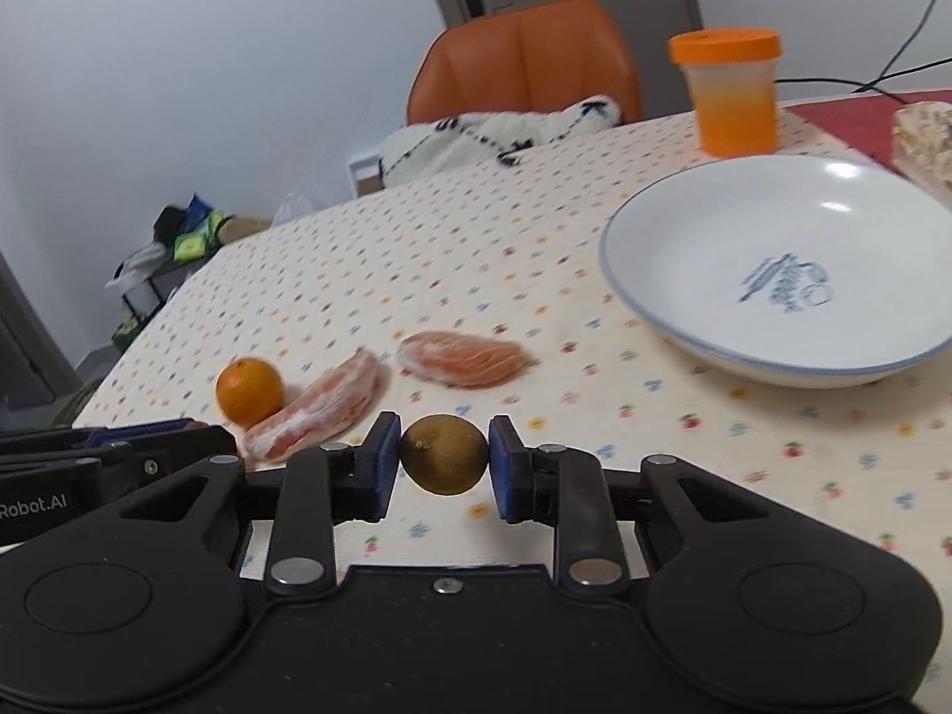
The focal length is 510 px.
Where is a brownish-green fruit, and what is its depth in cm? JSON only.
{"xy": [442, 450], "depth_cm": 12.3}
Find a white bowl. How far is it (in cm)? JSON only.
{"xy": [791, 269], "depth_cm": 22.8}
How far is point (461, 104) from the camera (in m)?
0.965
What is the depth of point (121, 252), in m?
1.995
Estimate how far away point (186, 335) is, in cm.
42.4
